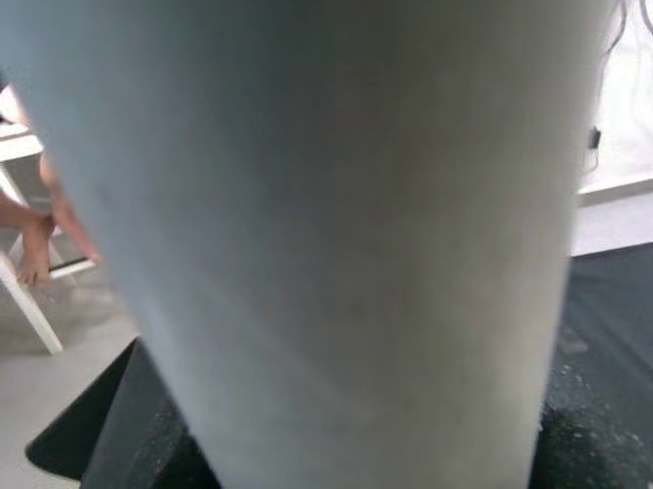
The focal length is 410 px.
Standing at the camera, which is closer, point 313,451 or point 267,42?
point 267,42

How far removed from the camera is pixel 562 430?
62mm

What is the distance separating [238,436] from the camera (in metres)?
0.063

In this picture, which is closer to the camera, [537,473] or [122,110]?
[122,110]

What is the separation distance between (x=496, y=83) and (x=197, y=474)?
2.65 inches

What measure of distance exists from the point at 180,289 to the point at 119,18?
0.104 ft

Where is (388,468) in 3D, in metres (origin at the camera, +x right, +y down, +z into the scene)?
(0.009, 0.034, 0.061)

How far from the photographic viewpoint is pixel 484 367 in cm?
5.5

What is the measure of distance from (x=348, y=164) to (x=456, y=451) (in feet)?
0.150

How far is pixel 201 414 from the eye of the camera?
2.52 inches

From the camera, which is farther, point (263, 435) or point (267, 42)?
point (263, 435)

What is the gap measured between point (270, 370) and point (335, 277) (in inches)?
0.67

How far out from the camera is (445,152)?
1.71 inches

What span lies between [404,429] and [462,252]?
0.027m

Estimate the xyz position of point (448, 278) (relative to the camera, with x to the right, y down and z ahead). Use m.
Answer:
(0.015, 0.005, 0.050)

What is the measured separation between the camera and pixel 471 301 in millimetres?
51

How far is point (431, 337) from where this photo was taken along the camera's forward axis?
5.2 cm

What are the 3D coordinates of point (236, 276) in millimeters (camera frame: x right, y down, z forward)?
(-11, 4, 51)

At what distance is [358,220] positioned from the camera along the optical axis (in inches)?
1.82

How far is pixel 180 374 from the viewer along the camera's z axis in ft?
0.205
